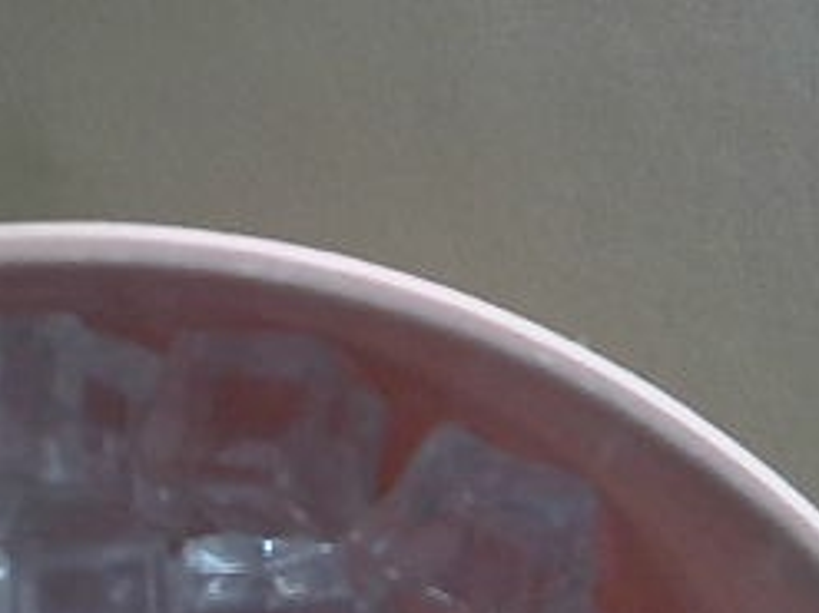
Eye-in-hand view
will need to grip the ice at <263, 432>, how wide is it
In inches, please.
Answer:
1.1 in or so.
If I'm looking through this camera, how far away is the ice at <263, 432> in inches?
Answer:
I'd say 7.3 in.
